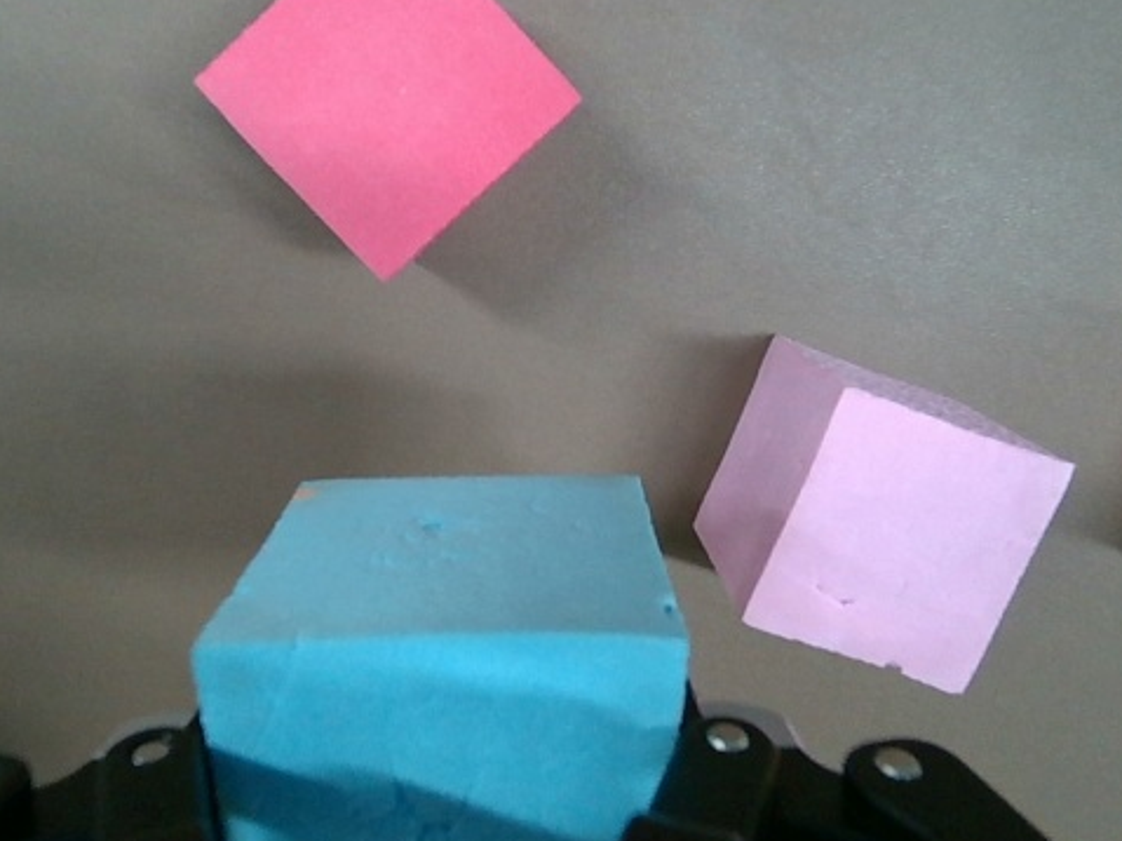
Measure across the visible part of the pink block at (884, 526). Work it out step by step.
Physical size ≈ 7.9 cm
Edge pixels: (724, 458), (1018, 584)
Apparent size = √((1018 - 724)² + (584 - 458)²) = 320 px
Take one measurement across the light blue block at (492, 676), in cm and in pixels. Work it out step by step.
Physical size ≈ 6.1 cm
Edge pixels: (195, 676), (686, 676)
Apparent size = 686 - 195 = 491 px
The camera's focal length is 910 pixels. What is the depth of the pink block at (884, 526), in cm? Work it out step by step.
Depth = focal length · physical size / apparent size = 910 · 7.9 / 320 = 22.5 cm
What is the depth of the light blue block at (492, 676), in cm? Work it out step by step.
Depth = focal length · physical size / apparent size = 910 · 6.1 / 491 = 11.3 cm
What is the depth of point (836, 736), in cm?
28.7
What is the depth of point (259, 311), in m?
0.260
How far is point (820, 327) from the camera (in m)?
0.265
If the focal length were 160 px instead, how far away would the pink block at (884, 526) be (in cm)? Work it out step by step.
Depth = focal length · physical size / apparent size = 160 · 7.9 / 320 = 4.0 cm
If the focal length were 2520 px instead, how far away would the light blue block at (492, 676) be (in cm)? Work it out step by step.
Depth = focal length · physical size / apparent size = 2520 · 6.1 / 491 = 31.3 cm
